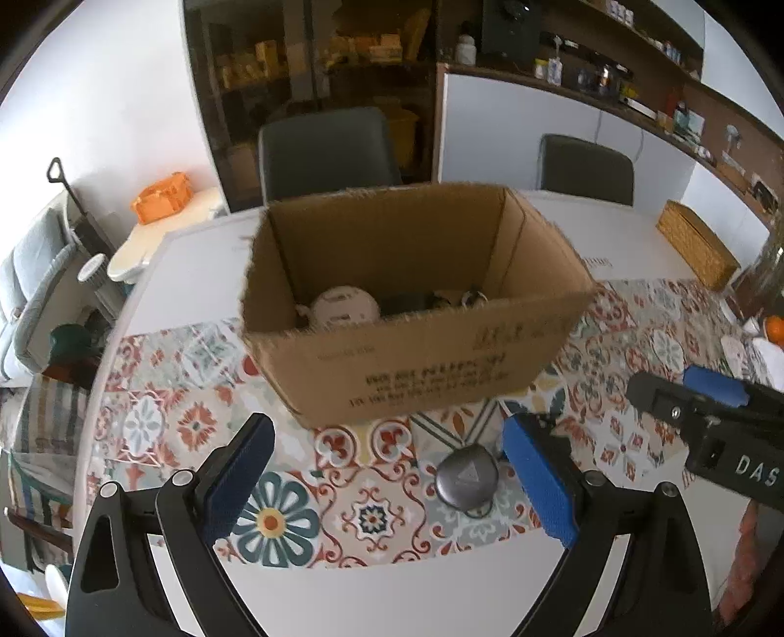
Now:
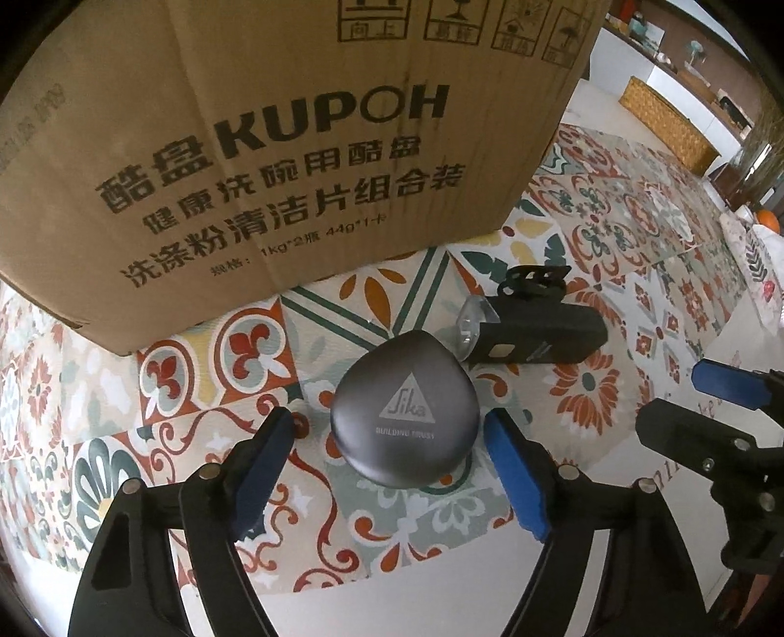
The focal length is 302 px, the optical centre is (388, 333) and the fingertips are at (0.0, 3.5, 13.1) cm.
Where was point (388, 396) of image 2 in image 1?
[461, 470]
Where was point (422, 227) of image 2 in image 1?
[486, 390]
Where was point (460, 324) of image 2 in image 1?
[497, 440]
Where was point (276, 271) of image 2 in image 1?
[414, 406]
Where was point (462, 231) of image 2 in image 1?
[506, 389]
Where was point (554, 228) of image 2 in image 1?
[562, 383]
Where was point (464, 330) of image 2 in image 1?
[498, 445]
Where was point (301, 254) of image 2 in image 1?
[429, 401]
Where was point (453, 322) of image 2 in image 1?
[493, 439]
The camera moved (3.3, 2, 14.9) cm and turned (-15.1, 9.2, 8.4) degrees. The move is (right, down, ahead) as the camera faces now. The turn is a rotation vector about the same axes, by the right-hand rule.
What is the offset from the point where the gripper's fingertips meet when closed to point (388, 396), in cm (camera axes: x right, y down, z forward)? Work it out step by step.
In image 1: (461, 470)
Lens distortion: too large to triangulate
Depth by eye ≈ 10.0 cm
Right of the camera = (x - centre x) * depth / focal length = (388 - 388) * 10.0 / 302 = 0.0 cm
Down from the camera = (y - centre y) * depth / focal length = (396 - 333) * 10.0 / 302 = 2.1 cm
Offset = (right, down, depth) - fingertips = (0.0, 2.1, 10.0) - (0.0, 3.5, 13.1) = (0.0, -1.4, -3.1) cm
Between the fingers? no
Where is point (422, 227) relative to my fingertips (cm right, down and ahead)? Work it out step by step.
In image 1: (486, 390)
Lens distortion: too large to triangulate
Depth by eye ≈ 13.3 cm
Right of the camera ≈ 1.6 cm
Down from the camera ≈ -4.9 cm
Offset = (right, down, depth) - fingertips = (1.6, -4.9, 13.3) - (0.0, 3.5, 13.1) = (1.6, -8.4, 0.2) cm
Between the fingers? no
